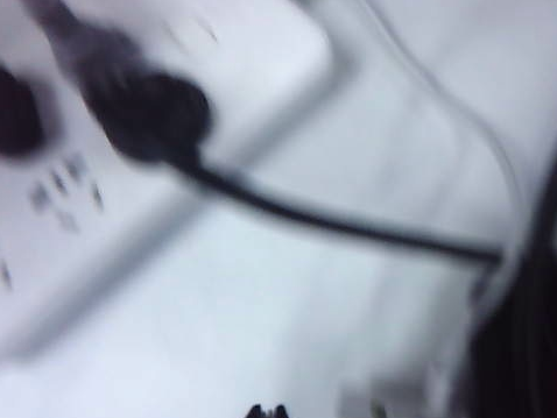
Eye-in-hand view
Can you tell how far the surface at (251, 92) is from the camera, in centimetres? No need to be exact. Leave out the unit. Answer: 20
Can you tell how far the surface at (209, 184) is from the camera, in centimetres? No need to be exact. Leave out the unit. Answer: 20
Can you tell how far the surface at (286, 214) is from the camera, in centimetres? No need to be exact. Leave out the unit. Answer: 22
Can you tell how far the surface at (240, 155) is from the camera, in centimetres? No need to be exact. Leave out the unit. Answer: 21
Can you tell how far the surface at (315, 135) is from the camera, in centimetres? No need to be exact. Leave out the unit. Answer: 23
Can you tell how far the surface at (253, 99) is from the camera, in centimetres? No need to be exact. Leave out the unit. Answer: 20
